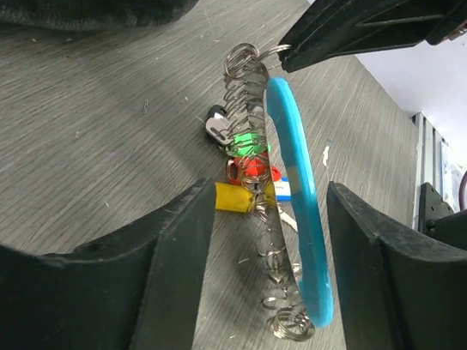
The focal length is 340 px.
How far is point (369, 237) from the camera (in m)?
0.084
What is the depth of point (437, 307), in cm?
5.6
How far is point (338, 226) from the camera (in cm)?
12.1
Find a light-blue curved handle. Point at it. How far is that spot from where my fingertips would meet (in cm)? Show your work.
Where the fingertips would meet: at (269, 186), depth: about 14.9 cm
Light-blue curved handle: at (315, 287), depth: about 13.5 cm
Forward = object depth - fingertip depth = 13.5 - 14.9 = -1.4 cm
Right of the fingertips: about 1.9 cm
Down from the fingertips: about 3.9 cm
Straight-line distance = sqrt(forward^2 + right^2 + down^2) = sqrt((-1.4)^2 + 1.9^2 + 3.9^2) = 4.6 cm
